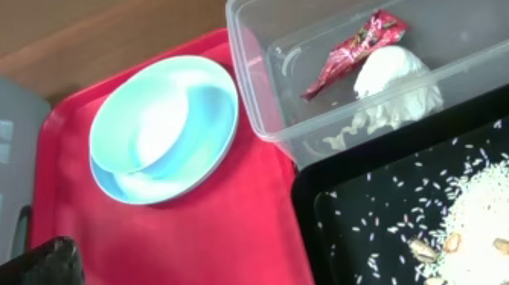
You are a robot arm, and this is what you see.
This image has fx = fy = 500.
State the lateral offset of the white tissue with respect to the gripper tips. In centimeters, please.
Should be 7cm right.
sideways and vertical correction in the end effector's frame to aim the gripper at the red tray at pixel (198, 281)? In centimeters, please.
Move 11cm left and 29cm down.
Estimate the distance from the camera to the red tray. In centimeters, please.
The red tray sits about 46cm away.
